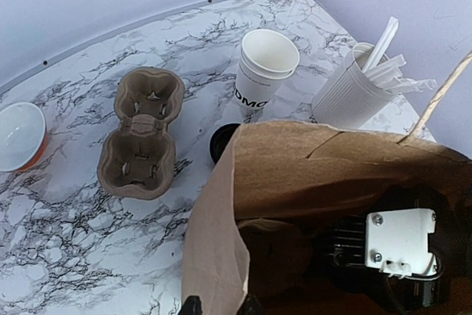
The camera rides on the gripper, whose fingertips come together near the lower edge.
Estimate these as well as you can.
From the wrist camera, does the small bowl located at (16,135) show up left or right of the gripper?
left
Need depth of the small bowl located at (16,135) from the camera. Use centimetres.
36.2
